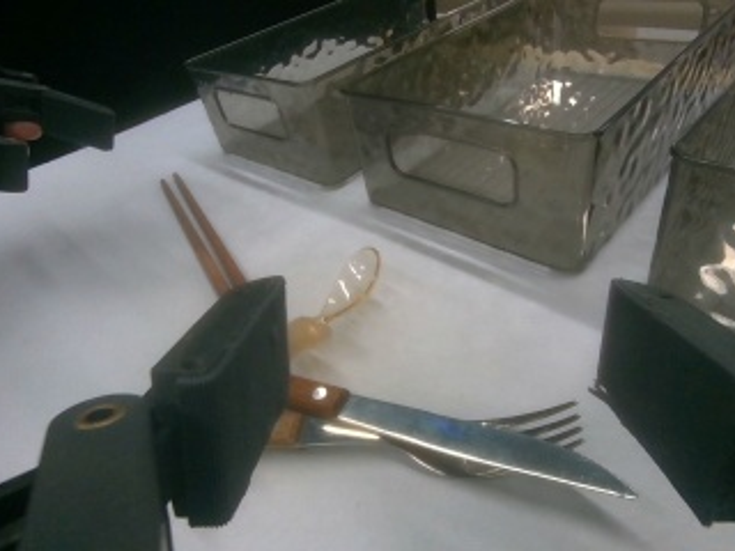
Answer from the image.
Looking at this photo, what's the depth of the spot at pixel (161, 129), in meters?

Maybe 0.506 meters.

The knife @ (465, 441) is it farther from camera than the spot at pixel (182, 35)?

No.

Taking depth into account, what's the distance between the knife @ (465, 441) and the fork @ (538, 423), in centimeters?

About 3.3 centimeters apart.

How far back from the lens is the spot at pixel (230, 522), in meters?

I'd estimate 0.184 meters.

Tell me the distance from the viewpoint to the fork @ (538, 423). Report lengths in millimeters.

Estimated at 189 millimeters.

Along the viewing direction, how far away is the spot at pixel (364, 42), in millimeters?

About 520 millimeters from the camera.

